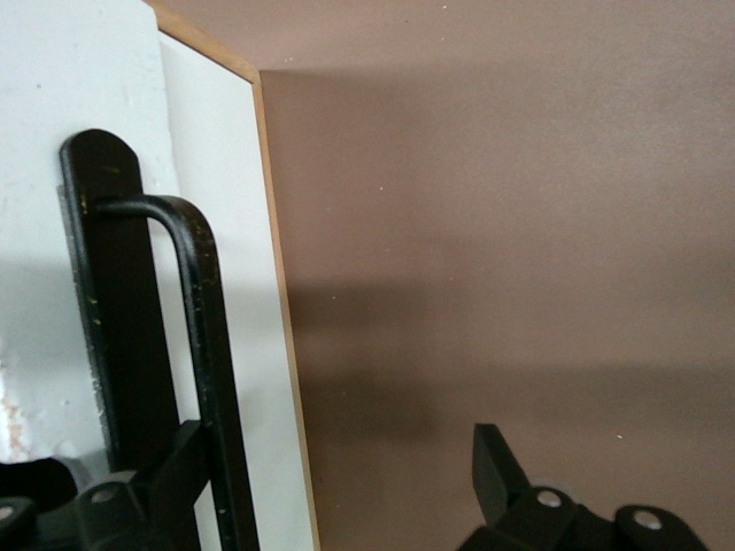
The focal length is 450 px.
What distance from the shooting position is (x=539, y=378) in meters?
0.271

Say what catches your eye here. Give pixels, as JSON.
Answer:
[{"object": "white panel", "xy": [219, 230]}]

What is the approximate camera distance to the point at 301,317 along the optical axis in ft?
0.998

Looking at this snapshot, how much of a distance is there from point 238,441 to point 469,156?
0.651ft

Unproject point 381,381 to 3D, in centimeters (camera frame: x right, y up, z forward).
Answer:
(0.7, -6.7, 29.6)

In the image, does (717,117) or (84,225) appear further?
(717,117)

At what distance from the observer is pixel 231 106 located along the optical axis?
0.785 ft

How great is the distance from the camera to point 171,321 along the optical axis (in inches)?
6.61

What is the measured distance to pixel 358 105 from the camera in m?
0.274

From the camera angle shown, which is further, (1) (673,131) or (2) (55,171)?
(1) (673,131)

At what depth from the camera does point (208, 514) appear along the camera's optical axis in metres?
0.175

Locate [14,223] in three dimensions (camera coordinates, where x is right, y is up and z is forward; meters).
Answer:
(-0.096, 0.015, 0.119)

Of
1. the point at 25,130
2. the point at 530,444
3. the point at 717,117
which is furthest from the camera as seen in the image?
the point at 530,444

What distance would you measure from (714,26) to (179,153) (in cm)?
26.8

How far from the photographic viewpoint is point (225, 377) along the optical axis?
14.7 centimetres

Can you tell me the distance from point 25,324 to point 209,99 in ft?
0.470

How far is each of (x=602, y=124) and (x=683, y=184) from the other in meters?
0.053

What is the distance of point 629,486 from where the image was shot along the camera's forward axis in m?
0.267
